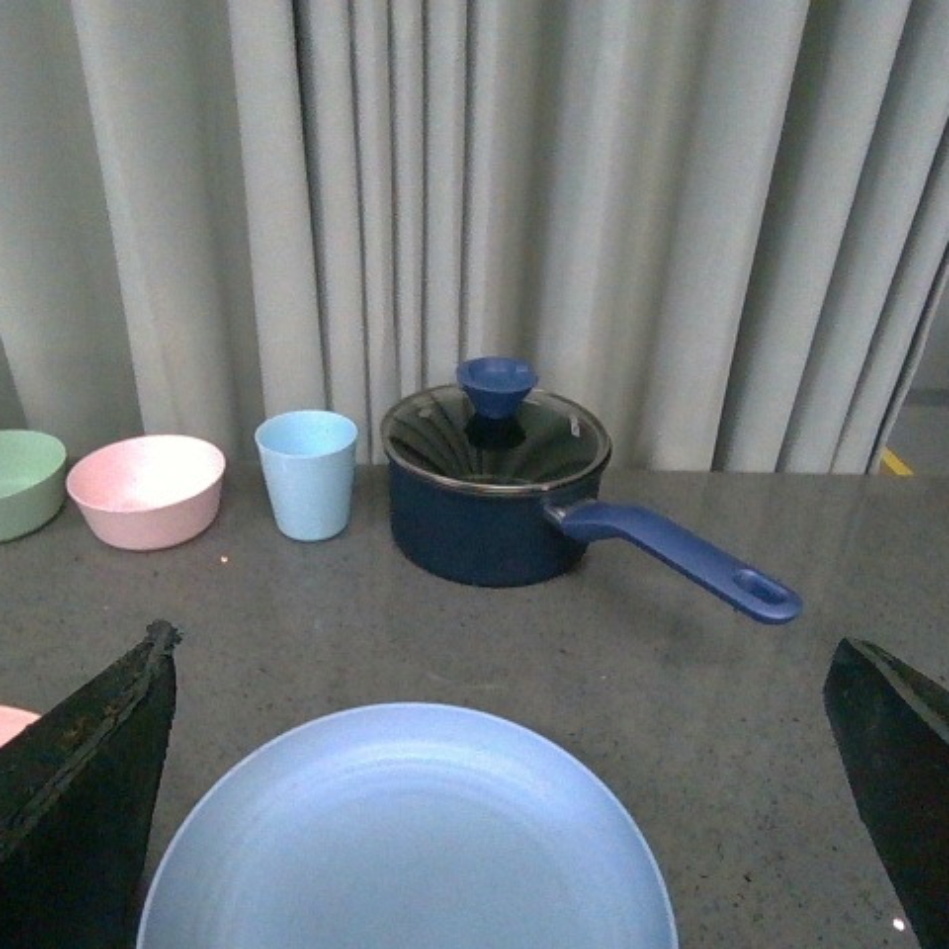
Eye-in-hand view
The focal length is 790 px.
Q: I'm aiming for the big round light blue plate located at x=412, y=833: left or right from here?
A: left
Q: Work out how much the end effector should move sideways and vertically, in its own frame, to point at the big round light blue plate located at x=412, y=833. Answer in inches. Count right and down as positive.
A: (-0.7, 11.0)
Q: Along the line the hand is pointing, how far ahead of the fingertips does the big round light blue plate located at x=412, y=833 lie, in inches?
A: 6.9
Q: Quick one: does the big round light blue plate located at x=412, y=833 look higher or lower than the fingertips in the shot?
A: lower
